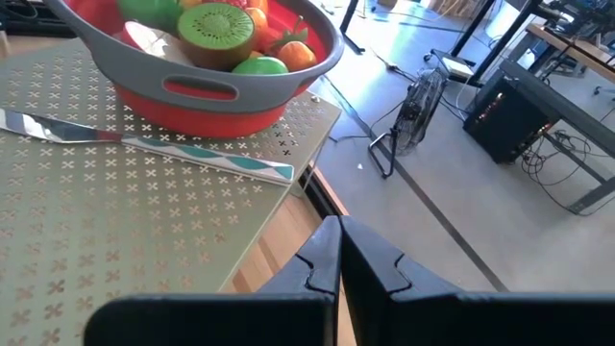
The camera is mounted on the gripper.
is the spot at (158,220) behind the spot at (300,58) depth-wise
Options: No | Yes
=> No
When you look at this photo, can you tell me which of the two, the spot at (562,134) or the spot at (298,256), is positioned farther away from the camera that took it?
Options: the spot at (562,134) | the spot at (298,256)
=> the spot at (562,134)
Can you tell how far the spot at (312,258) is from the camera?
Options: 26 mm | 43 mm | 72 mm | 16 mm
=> 72 mm
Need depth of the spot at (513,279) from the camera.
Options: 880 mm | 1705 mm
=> 1705 mm
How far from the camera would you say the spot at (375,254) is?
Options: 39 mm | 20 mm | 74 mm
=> 74 mm
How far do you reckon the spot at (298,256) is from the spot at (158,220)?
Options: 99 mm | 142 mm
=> 142 mm
